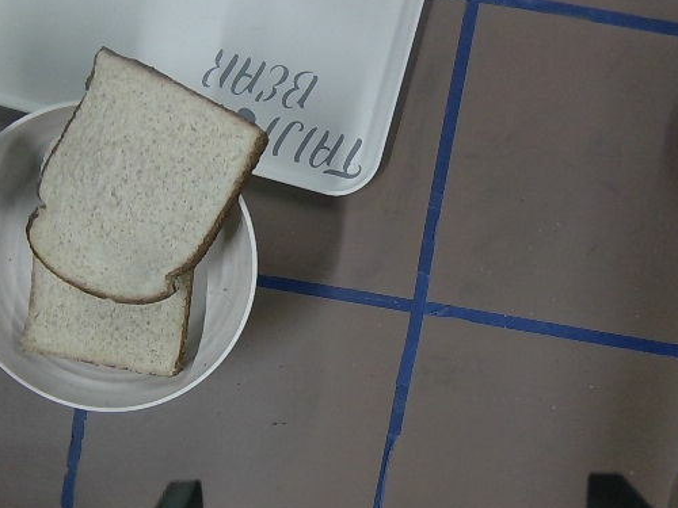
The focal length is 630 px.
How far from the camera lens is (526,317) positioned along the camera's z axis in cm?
48.3

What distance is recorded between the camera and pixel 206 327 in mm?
443

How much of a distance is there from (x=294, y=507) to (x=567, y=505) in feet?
0.701

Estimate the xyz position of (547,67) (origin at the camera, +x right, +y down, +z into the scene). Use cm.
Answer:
(15.6, -14.0, 47.4)

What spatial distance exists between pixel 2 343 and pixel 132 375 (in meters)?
0.084

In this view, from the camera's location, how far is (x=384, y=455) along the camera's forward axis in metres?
0.490

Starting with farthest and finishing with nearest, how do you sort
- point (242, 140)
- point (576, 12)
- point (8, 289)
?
point (576, 12) → point (8, 289) → point (242, 140)

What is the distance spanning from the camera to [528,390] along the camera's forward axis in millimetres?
485

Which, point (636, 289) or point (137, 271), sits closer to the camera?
point (137, 271)

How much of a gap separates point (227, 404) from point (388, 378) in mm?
127

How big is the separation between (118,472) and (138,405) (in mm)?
118

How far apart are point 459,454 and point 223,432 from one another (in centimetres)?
18.5

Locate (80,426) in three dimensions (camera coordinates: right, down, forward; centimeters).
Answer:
(-20.2, 13.5, 49.3)

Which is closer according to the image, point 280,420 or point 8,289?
point 8,289

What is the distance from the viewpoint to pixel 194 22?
1.563 feet

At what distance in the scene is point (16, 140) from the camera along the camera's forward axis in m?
0.403

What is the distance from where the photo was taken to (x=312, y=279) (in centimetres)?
48.5

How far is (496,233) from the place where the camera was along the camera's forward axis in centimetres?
48.0

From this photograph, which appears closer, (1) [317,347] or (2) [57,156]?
(2) [57,156]

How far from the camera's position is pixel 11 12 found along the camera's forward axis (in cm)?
47.9

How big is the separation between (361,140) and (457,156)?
0.243 ft

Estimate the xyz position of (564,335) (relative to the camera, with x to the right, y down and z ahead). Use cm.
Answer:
(17.4, 6.3, 48.3)

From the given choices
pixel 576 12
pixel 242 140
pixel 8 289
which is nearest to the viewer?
pixel 242 140
